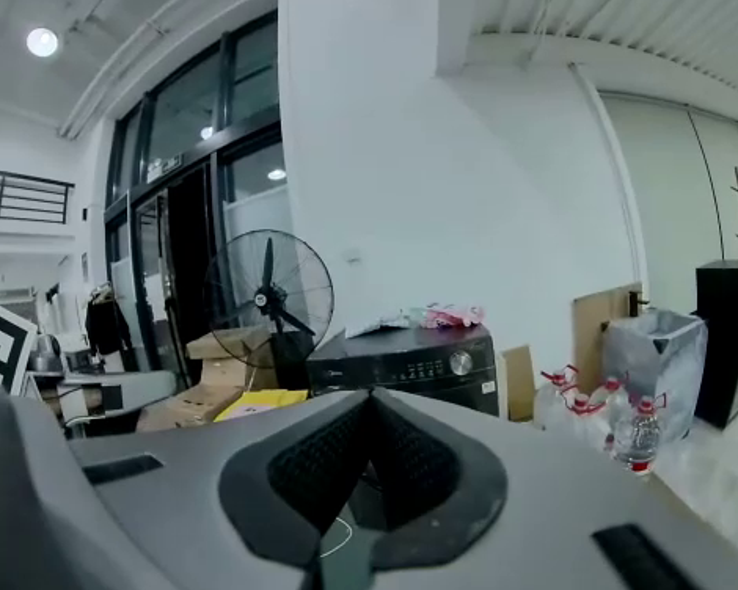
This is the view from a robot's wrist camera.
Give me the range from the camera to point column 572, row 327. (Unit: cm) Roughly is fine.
approx. 121 centimetres
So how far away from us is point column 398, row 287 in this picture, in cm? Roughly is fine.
approx. 140 centimetres
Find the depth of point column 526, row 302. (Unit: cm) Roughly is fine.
approx. 126 centimetres
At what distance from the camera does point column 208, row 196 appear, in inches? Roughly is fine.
approx. 75 inches
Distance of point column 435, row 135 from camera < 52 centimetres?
no
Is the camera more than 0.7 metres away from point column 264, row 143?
yes
